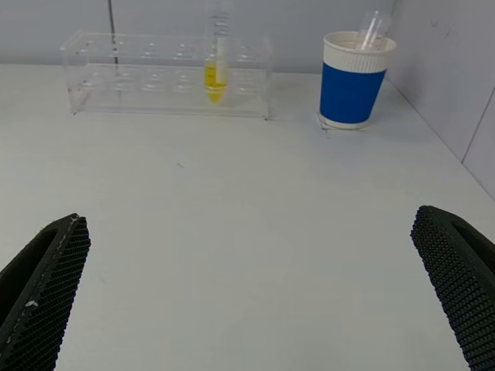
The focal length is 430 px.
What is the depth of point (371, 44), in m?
0.478
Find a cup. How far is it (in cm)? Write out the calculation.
Position in the image: (354, 66)
Edges: (321, 78), (381, 82)
Apparent size = √((381 − 321)² + (82 − 78)²) = 60 px
True size ≈ 6.4 cm
Depth = focal length × true size ÷ apparent size = 430 × 6.4 ÷ 60 = 45.9 cm
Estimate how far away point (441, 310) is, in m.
0.287
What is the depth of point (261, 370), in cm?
24.9
